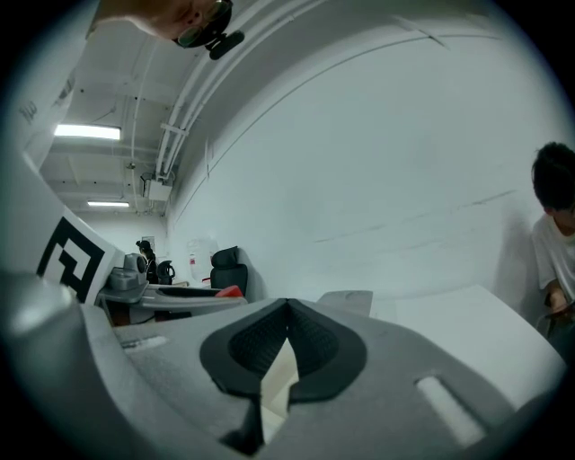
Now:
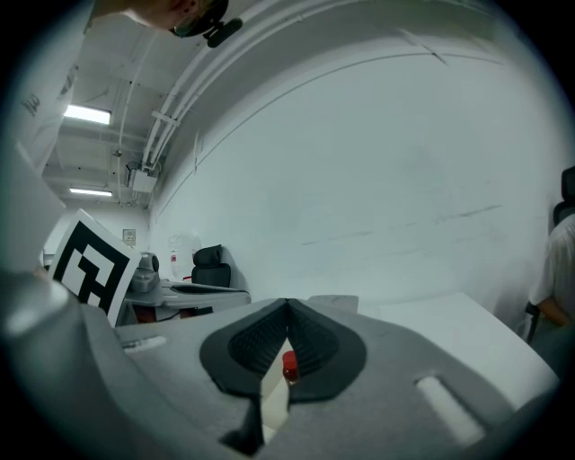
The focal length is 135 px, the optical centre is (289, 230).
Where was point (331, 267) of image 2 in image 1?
[346, 263]
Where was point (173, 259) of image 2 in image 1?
[192, 262]
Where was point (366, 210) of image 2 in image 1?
[377, 204]
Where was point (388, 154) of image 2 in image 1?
[396, 145]
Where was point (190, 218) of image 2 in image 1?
[206, 222]
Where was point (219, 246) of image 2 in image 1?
[236, 248]
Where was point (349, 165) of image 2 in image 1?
[358, 160]
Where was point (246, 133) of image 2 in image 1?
[254, 136]
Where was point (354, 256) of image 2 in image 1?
[368, 251]
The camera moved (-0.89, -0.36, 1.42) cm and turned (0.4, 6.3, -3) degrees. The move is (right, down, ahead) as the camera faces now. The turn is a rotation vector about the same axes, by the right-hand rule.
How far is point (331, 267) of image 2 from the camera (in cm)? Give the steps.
Match in image 1: (346, 263)
Lens distortion: small
With the camera's turn undone = (346, 263) rotated by (-0.4, -6.3, 3) degrees = (328, 265)
Parallax in x = 328 − 331 = -3 px, too small to triangulate
Depth ≈ 60.1 cm
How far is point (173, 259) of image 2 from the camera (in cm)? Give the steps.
Match in image 1: (192, 262)
Lens distortion: too large to triangulate
Depth ≈ 102.3 cm
